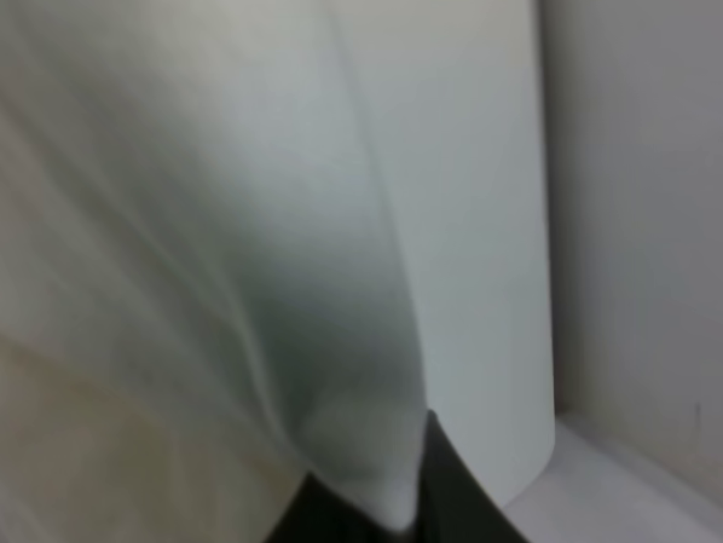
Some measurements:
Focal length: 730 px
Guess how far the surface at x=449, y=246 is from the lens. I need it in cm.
34.0 centimeters

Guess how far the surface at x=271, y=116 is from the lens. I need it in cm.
25.3 centimeters

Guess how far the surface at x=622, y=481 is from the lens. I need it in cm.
54.7 centimeters

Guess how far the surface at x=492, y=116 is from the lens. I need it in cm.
32.8 centimeters

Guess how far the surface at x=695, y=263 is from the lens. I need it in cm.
36.1 centimeters

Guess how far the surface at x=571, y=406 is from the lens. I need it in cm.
50.2 centimeters

